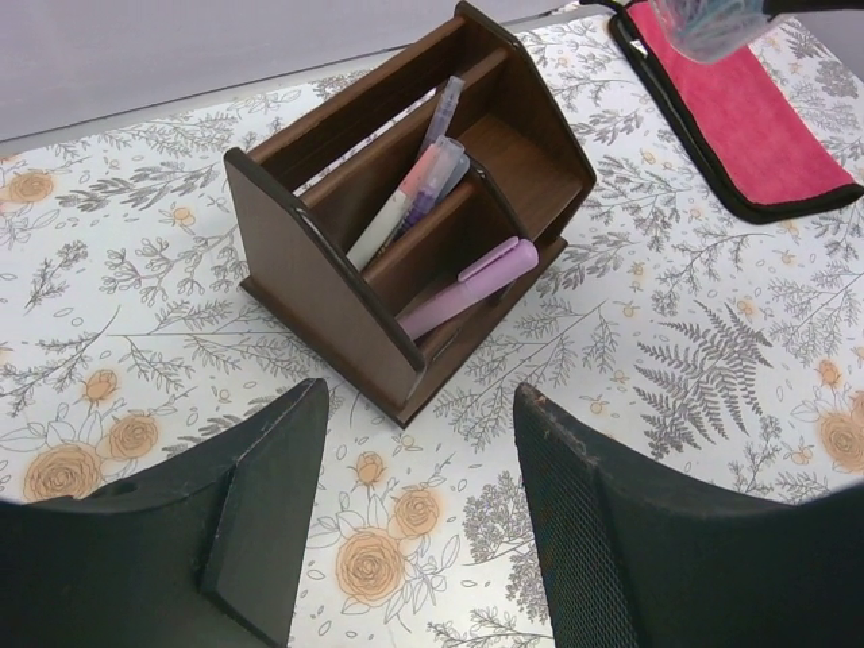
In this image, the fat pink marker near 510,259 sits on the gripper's right.
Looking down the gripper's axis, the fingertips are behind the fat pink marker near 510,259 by 133 mm.
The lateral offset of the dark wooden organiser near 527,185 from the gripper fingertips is 66 mm to the right.
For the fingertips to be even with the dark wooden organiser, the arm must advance 200 mm.
